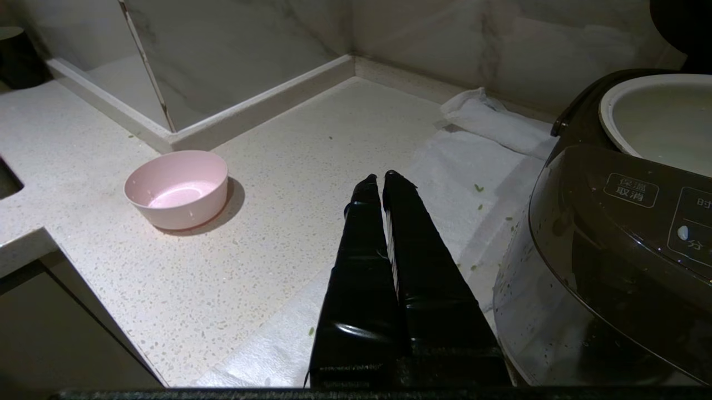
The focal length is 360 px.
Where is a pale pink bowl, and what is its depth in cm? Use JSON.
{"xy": [176, 185], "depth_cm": 48.5}
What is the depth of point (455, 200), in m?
0.455
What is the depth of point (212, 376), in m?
0.304
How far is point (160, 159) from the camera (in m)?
0.464
